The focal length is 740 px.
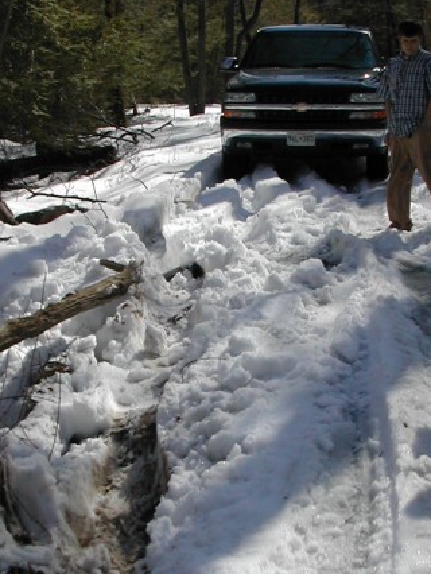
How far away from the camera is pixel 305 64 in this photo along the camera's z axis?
10646 millimetres

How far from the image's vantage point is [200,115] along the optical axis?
23318mm

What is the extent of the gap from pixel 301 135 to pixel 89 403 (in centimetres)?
615

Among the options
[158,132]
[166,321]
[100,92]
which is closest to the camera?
[166,321]

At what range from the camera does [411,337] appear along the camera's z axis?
482 centimetres

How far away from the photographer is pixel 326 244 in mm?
6842

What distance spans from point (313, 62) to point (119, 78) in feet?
21.9

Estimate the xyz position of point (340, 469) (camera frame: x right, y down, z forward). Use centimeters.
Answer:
(61, 89, 358)

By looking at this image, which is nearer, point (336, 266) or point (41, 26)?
point (336, 266)

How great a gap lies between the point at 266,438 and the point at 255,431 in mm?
84

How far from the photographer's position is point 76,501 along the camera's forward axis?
11.6 ft

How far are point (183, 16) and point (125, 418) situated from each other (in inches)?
849

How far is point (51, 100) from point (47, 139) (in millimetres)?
626

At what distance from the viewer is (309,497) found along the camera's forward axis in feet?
11.1

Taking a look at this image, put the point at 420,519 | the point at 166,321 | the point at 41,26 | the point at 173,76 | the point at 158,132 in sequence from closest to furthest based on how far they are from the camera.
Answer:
the point at 420,519 → the point at 166,321 → the point at 41,26 → the point at 158,132 → the point at 173,76

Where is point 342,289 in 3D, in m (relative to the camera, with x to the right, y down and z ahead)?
(0.97, 0.02, 5.66)

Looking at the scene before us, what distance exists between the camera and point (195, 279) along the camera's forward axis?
21.5 ft

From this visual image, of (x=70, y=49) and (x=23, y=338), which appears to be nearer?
(x=23, y=338)

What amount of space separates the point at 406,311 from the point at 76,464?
8.64 feet

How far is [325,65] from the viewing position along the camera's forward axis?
1050cm

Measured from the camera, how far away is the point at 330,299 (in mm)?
5499

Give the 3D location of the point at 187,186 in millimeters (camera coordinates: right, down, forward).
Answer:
(-342, -1249, 9400)

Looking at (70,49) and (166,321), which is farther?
(70,49)
